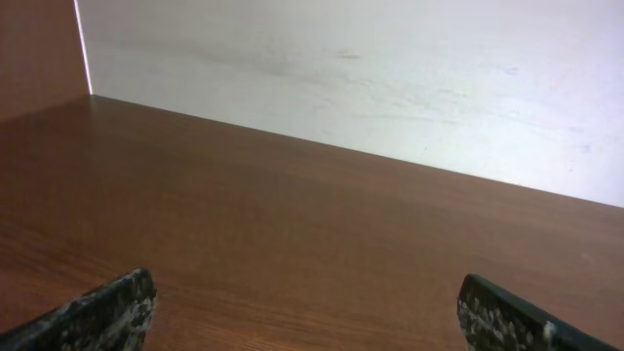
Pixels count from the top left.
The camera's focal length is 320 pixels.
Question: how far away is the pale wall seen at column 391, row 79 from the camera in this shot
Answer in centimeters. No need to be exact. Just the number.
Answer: 56

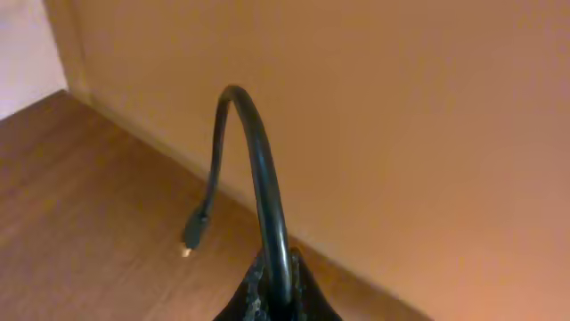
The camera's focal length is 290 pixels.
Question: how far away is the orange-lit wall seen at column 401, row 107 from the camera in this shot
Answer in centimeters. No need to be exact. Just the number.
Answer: 26

